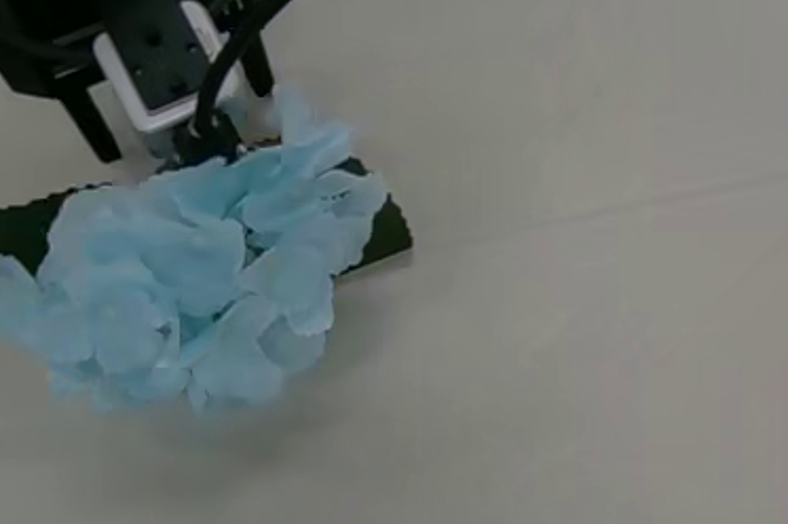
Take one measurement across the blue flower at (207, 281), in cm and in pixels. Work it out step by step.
Actual size ≈ 13.5 cm
Endpoints: (34, 354), (379, 210)
Size in the image = √((379 - 34)² + (354 - 210)²) = 374 px
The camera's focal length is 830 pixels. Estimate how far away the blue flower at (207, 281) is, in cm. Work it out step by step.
Distance = focal length × actual size / size in the image = 830 × 13.5 / 374 = 30.0 cm
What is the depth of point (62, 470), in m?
0.36
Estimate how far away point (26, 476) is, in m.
0.36
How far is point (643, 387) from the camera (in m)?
0.36
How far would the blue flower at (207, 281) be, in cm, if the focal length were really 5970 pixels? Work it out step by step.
Distance = focal length × actual size / size in the image = 5970 × 13.5 / 374 = 215.5 cm
